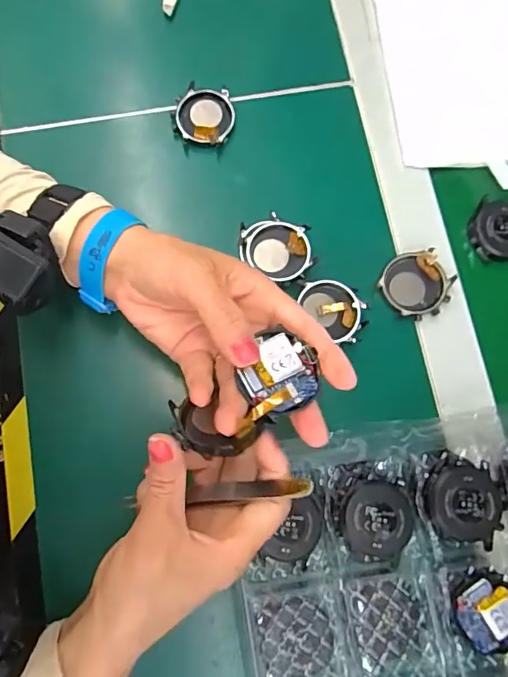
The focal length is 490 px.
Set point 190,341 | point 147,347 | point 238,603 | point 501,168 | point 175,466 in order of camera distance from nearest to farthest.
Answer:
point 175,466
point 190,341
point 238,603
point 147,347
point 501,168

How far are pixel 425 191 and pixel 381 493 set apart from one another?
22.3 centimetres

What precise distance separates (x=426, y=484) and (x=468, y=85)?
313 millimetres

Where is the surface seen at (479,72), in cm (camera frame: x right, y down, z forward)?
(17.6, -21.7, 41.7)

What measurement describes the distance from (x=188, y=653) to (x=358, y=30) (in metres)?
0.78

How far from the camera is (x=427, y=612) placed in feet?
1.07

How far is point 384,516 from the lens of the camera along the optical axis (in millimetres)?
321

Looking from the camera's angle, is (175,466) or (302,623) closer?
(175,466)

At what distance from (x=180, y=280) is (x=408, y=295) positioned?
19.3cm

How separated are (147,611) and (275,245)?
244 millimetres

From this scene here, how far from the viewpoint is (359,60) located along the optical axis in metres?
0.40

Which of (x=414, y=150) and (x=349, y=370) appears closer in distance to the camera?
(x=349, y=370)

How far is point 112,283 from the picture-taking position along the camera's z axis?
280 mm

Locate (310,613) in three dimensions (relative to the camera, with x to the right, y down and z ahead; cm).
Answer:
(3.0, 16.9, 31.8)

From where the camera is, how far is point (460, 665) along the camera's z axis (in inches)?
12.78

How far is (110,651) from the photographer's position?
0.24 meters

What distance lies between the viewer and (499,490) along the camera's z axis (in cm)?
33.6

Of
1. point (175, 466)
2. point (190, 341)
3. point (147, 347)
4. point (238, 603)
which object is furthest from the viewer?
point (147, 347)

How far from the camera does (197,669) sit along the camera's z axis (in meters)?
0.69

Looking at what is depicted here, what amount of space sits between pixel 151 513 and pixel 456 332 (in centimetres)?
25.0

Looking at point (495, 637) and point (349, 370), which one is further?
point (495, 637)

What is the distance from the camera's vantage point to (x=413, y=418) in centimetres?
35.4

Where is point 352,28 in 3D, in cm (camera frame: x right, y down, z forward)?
(7.6, -25.6, 40.9)
